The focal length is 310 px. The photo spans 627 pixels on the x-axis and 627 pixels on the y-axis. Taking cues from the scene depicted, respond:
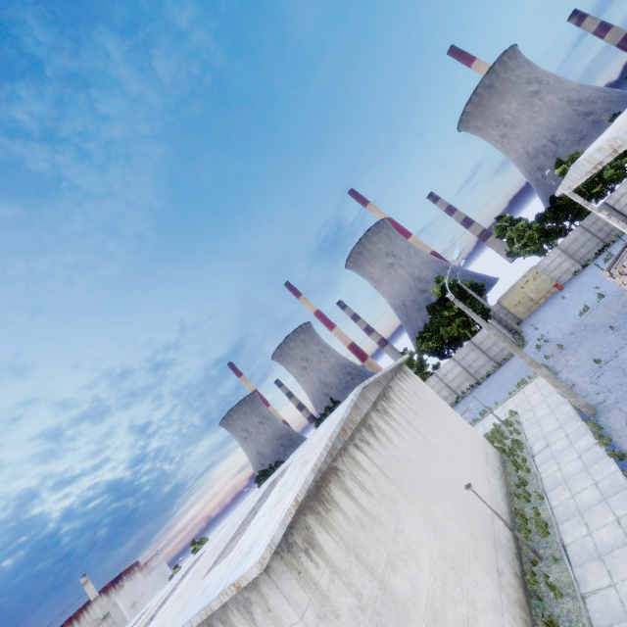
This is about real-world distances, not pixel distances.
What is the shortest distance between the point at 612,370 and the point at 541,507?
8.91 metres

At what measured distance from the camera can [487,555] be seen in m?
11.2

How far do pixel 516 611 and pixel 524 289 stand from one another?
37094 millimetres

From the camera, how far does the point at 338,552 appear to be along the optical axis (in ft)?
26.0

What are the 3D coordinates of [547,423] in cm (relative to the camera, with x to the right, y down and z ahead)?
(1342, 633, 1800)

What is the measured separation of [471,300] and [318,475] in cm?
3644

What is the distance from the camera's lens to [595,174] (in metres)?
36.1

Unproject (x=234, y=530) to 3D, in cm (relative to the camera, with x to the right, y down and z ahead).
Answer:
(-318, 874, 1262)

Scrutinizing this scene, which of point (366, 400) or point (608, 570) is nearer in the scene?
point (608, 570)

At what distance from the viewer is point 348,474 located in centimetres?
1019

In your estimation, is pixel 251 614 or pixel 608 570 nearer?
pixel 251 614

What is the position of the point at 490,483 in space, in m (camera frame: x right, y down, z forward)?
(8.74, 8.40, 15.50)

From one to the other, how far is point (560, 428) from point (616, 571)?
28.0ft

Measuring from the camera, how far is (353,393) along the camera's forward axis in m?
13.5

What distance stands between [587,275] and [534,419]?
74.3 ft

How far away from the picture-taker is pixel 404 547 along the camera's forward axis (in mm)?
9281

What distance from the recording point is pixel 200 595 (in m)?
8.48

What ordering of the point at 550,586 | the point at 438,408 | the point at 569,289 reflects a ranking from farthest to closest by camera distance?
the point at 569,289 > the point at 438,408 > the point at 550,586

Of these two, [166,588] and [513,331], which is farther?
[513,331]

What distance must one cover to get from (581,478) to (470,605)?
25.6 ft

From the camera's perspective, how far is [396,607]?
770cm

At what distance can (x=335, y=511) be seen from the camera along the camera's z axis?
8789mm

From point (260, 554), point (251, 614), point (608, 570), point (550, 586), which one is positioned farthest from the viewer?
point (550, 586)
